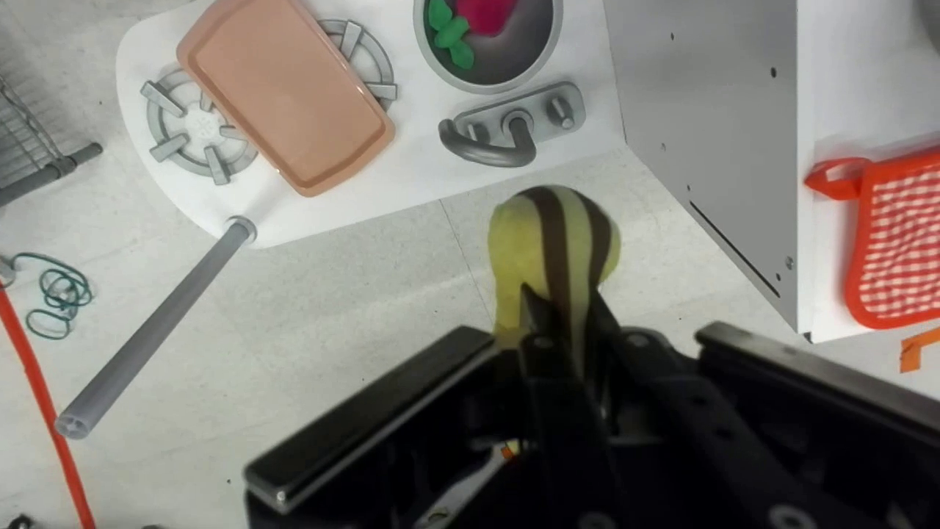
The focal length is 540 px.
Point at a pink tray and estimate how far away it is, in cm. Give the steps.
Location: (289, 99)
Edge pixels: (240, 129), (334, 44)
Size in the image = √((334 − 240)² + (129 − 44)²) = 127 px
True size ≈ 15.1 cm
Depth = focal length × true size / size in the image = 540 × 15.1 / 127 = 64.2 cm
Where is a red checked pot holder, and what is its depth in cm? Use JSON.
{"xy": [906, 243], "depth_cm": 29.0}
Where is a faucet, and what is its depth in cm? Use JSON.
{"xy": [520, 133], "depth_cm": 59.8}
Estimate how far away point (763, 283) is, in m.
0.355
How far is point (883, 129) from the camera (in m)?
0.268
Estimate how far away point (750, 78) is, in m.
0.299
